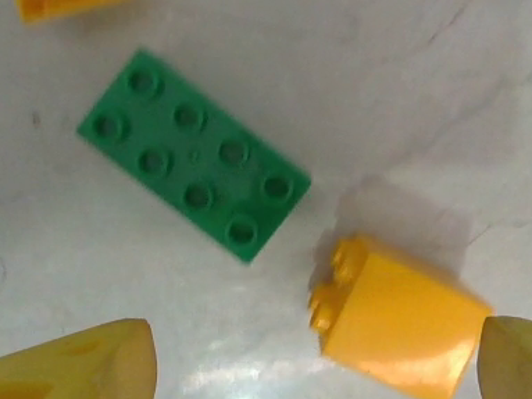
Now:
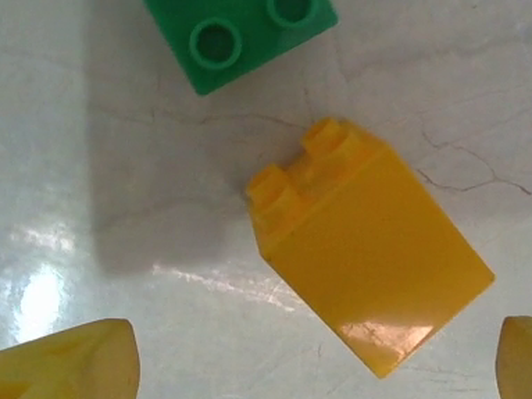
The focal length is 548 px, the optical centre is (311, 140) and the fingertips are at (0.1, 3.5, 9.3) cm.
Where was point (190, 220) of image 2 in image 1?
[283, 341]
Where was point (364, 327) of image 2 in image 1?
[413, 378]
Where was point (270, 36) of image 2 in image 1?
[271, 212]
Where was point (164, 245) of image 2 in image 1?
[274, 364]
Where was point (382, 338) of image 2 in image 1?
[430, 381]
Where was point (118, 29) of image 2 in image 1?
[189, 237]
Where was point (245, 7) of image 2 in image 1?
[249, 202]
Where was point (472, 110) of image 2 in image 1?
[448, 184]
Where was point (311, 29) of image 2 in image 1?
[295, 197]
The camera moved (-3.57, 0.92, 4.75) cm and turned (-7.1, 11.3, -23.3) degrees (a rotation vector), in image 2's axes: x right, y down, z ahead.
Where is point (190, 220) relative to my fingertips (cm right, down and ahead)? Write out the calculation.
Match in image 1: (283, 341)
Lens distortion: small
Without the rotation = (283, 341) rotated by (7.1, -11.3, 23.3) degrees = (112, 226)
Parallax in x = 112 - 190 = -78 px
Pixels from centre = 112 - 311 = -199 px
Depth = (focal length * move right - pixels from centre * move ahead) / parallax = (548 * (-3.57) - (-199) * 4.75) / (-78) = (-1956.36 - (-945.25)) / (-78) = -1011.11 / (-78) = 13.0 cm
Right of the camera = (x - centre x) * depth / focal length = (190 - 311) * 13.0 / 548 = -2.9 cm
Down from the camera = (y - centre y) * depth / focal length = (220 - 140) * 13.0 / 548 = 1.9 cm
From the fingertips = (right, down, depth) - fingertips = (-2.9, 1.9, 13.0) - (0.1, 3.5, 9.3) = (-3.0, -1.6, 3.7) cm
Is that point where the fingertips would close? no
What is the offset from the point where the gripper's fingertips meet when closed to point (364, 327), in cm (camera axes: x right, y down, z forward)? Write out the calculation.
Match in image 1: (413, 378)
Lens distortion: small
Without the rotation = (413, 378) rotated by (7.1, -11.3, 23.3) degrees = (220, 301)
Parallax in x = 220 - 364 = -144 px
Pixels from centre = 220 - 311 = -91 px
Depth = (focal length * move right - pixels from centre * move ahead) / parallax = (548 * (-3.57) - (-91) * 4.75) / (-144) = (-1956.36 - (-432.25)) / (-144) = -1524.11 / (-144) = 10.6 cm
Right of the camera = (x - centre x) * depth / focal length = (364 - 311) * 10.6 / 548 = 1.0 cm
Down from the camera = (y - centre y) * depth / focal length = (327 - 140) * 10.6 / 548 = 3.6 cm
From the fingertips = (right, down, depth) - fingertips = (1.0, 3.6, 10.6) - (0.1, 3.5, 9.3) = (0.9, 0.1, 1.3) cm
Is that point where the fingertips would close? maybe
